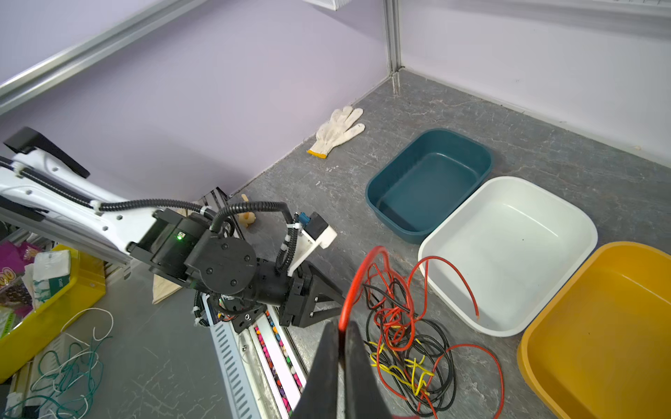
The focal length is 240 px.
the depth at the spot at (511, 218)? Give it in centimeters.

44.0cm

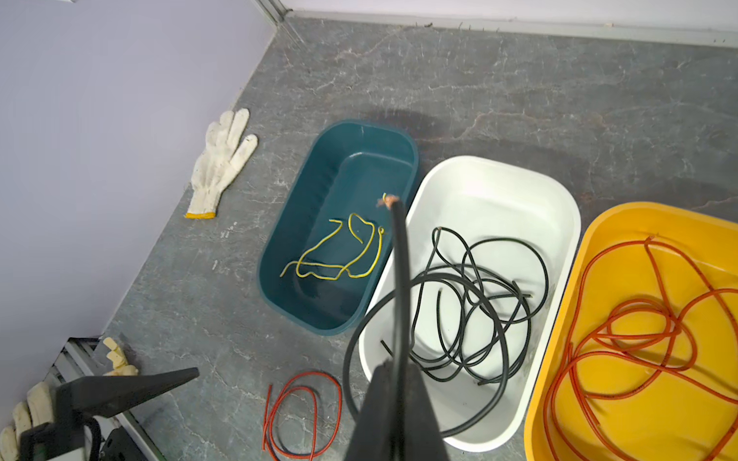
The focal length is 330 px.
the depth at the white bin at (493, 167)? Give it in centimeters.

33.5cm

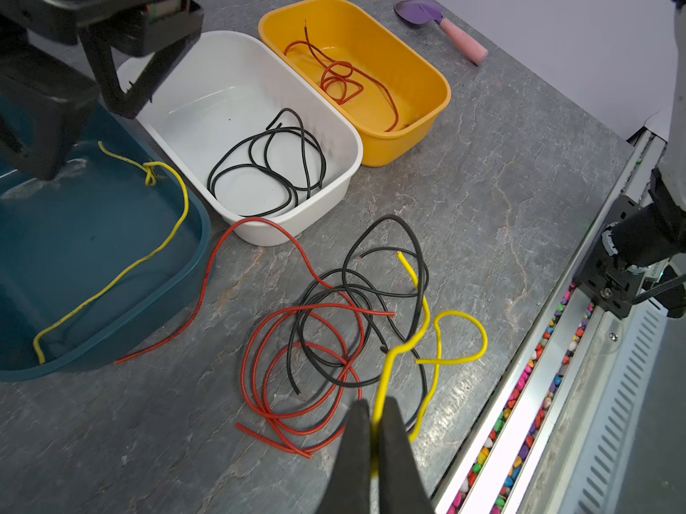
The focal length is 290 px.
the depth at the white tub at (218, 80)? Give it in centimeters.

38.2cm

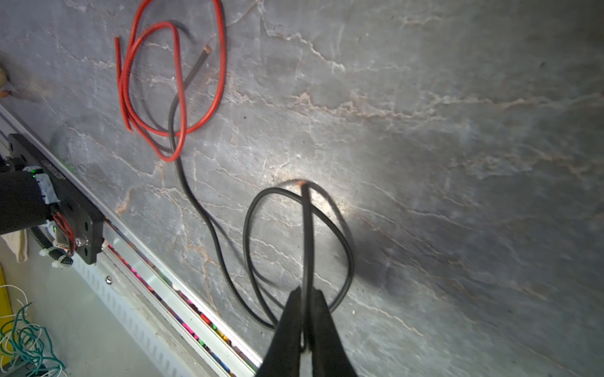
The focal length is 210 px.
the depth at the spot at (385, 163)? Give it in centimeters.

9.9cm

